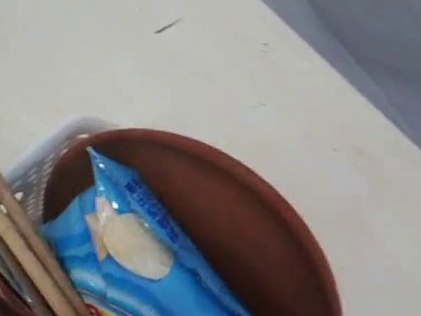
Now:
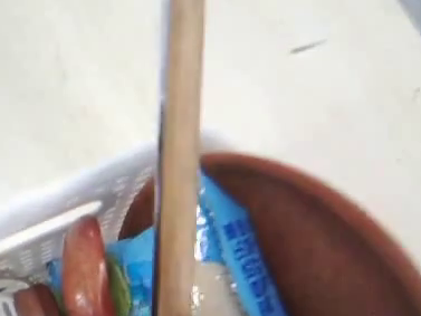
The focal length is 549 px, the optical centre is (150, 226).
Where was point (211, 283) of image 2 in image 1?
[129, 228]
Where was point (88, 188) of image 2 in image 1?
[14, 182]
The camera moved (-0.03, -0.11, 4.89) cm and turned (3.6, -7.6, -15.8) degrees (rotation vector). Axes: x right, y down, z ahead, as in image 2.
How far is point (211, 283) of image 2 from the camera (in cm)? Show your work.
Match in image 1: (129, 228)
Lens distortion: small
Corrected for the turn = (129, 228) rotated by (-3.6, 7.6, 15.8) degrees = (197, 266)
Disparity in y = 266 - 283 = -17 px
Pixels from centre = 266 - 226 = 40 px
Depth = (focal length · move down - pixels from centre · move ahead) / disparity = (549 · (-0.11) - 40 · 4.89) / (-17) = (-60.39 - 195.6) / (-17) = -255.99 / (-17) = 15.1 cm
